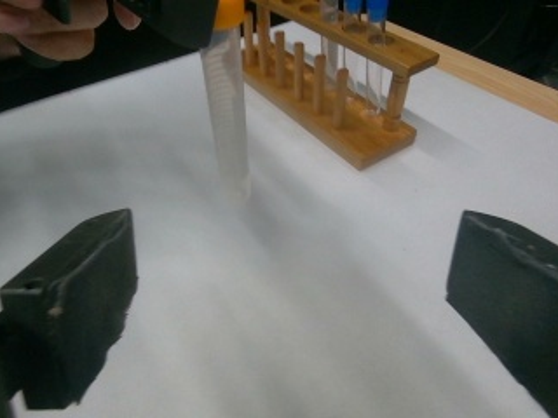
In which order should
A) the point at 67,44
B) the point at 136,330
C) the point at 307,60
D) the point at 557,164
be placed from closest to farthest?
the point at 67,44
the point at 136,330
the point at 557,164
the point at 307,60

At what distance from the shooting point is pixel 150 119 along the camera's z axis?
392mm

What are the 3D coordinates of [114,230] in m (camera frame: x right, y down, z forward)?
(-0.036, 0.005, 0.080)

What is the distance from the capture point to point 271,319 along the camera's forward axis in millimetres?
241

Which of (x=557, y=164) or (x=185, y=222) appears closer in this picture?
(x=185, y=222)

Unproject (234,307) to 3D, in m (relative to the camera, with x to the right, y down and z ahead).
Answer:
(-0.029, 0.064, 0.246)

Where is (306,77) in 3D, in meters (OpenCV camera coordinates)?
(0.029, -0.143, 0.413)

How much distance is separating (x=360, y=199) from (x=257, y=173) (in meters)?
0.09

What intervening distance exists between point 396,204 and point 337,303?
0.10 m

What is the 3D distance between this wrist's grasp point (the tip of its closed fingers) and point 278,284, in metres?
0.15

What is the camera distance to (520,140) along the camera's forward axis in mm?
360

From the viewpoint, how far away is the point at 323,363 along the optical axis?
22.3 centimetres

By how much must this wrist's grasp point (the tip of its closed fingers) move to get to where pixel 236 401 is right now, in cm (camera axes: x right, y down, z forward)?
(-2.5, 9.8, 9.5)

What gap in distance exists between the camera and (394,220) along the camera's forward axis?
0.970 ft

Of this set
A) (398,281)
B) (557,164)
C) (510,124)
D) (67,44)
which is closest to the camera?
(67,44)

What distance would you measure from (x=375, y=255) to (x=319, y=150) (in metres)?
0.12

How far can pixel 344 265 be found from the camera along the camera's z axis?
0.27m

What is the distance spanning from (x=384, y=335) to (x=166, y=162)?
234 millimetres

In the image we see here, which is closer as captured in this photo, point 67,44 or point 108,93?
point 67,44

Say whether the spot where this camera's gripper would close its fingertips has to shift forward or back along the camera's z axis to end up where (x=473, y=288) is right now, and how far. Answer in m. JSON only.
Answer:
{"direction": "back", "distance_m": 0.028}

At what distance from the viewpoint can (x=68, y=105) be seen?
41.2 cm

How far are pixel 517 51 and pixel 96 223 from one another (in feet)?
5.48

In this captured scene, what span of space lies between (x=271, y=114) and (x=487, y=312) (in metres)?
0.34

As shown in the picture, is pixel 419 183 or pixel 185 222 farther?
pixel 419 183

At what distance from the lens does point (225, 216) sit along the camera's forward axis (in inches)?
11.77

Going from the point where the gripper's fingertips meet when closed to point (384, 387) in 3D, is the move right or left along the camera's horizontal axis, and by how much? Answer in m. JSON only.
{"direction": "right", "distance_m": 0.057}

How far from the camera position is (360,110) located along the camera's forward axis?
370 mm
